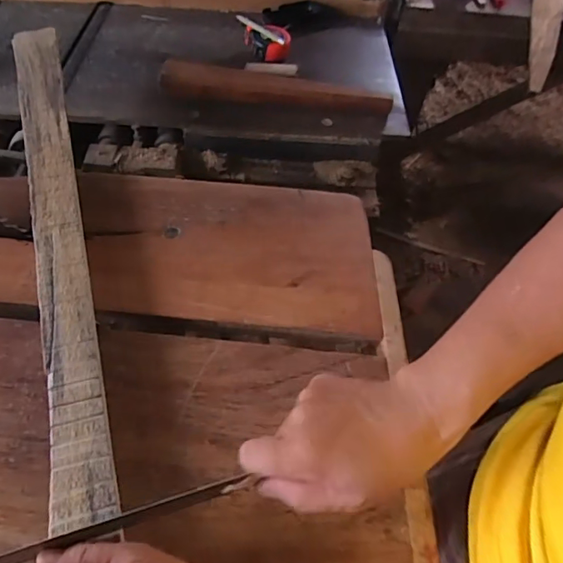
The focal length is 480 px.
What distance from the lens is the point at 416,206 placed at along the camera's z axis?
1.749 m

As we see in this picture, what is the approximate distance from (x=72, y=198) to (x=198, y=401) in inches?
9.69

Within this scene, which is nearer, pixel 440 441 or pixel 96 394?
pixel 440 441

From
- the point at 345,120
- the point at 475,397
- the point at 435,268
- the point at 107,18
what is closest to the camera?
the point at 475,397

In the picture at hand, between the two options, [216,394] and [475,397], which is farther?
[216,394]

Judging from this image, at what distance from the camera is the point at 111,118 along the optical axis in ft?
2.251

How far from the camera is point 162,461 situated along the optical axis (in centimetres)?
37.3

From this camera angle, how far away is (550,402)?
405 millimetres

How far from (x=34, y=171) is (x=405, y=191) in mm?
1463

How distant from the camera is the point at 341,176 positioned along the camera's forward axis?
0.721 m

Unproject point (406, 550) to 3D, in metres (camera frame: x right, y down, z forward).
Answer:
(0.080, 0.176, 0.370)

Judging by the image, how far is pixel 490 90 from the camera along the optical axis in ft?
7.239

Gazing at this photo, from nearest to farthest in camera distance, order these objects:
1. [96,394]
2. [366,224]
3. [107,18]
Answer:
1. [96,394]
2. [366,224]
3. [107,18]

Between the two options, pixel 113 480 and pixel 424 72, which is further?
pixel 424 72

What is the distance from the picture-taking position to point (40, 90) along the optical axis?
568 mm

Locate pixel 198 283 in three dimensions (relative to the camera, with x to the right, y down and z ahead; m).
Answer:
(-0.081, 0.001, 0.463)

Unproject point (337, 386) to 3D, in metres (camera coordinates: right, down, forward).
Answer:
(0.036, 0.070, 0.358)

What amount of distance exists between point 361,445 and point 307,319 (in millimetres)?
144

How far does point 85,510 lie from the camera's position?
1.087ft

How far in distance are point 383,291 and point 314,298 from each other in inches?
2.60

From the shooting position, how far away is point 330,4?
89.1cm

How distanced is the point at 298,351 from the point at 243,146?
0.389 m

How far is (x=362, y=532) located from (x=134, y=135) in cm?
58.7
